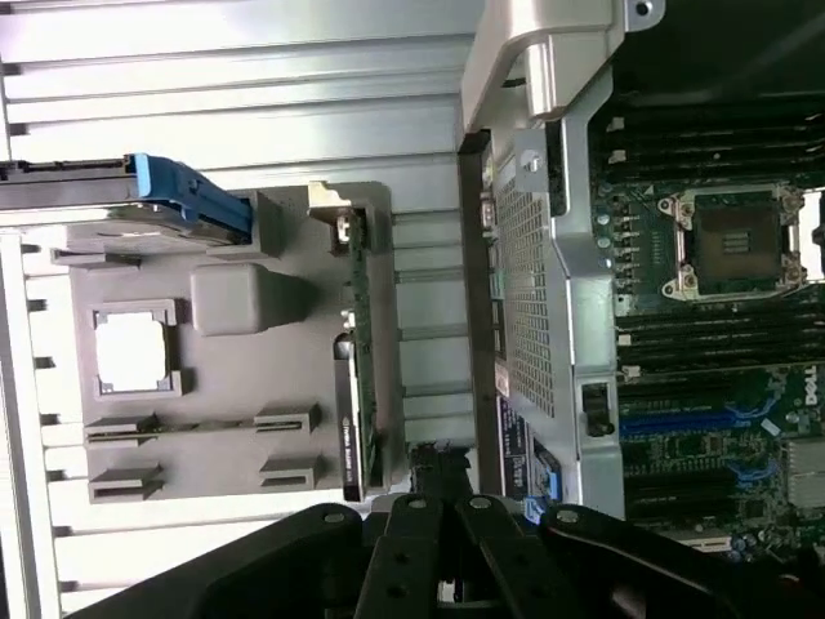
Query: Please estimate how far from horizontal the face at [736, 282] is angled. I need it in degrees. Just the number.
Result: 2
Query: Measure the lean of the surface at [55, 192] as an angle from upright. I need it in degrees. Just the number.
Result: 85
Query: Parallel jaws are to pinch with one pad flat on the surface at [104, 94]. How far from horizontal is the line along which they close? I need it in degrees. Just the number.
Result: 90
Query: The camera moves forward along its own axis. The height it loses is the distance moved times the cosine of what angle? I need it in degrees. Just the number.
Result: 2
